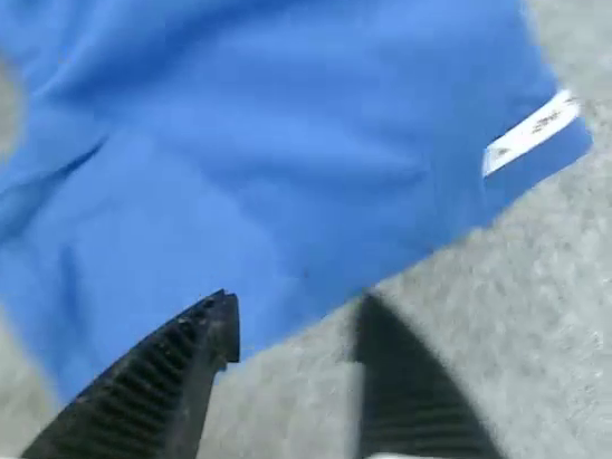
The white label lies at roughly 220 mm from the camera.
